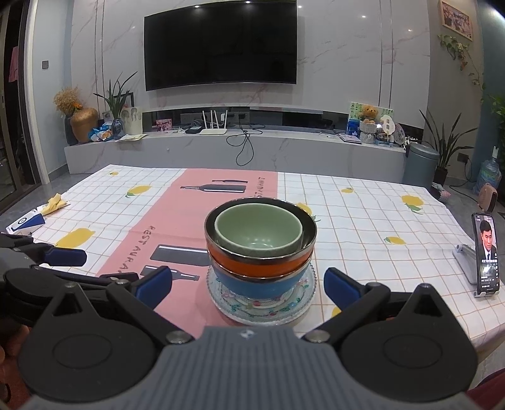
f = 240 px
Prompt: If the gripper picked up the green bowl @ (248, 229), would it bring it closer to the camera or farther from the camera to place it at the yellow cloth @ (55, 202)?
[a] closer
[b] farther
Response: b

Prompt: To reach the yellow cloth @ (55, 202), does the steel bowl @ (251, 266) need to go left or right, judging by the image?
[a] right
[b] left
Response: b

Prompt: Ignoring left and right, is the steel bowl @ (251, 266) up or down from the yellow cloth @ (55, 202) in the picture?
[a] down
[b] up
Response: a

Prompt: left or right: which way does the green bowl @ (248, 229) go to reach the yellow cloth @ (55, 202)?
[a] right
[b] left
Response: b

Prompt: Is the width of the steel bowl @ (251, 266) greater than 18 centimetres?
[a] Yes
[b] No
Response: b

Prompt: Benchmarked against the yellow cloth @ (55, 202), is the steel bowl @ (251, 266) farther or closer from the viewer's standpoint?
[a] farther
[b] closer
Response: b

